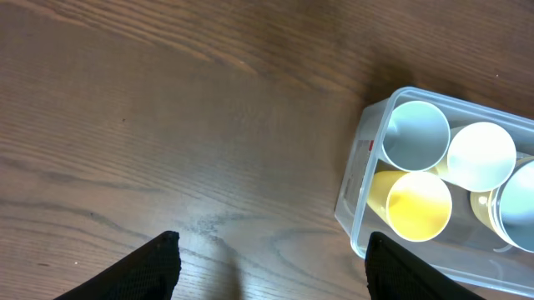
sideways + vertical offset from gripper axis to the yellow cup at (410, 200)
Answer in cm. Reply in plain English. Aligning the claw with the yellow cup at (410, 200) in gripper coordinates takes 17.0 centimeters to the right and 12.3 centimeters down.
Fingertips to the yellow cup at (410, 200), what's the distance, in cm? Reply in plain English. The yellow cup at (410, 200) lies roughly 28.5 centimeters from the fingertips.
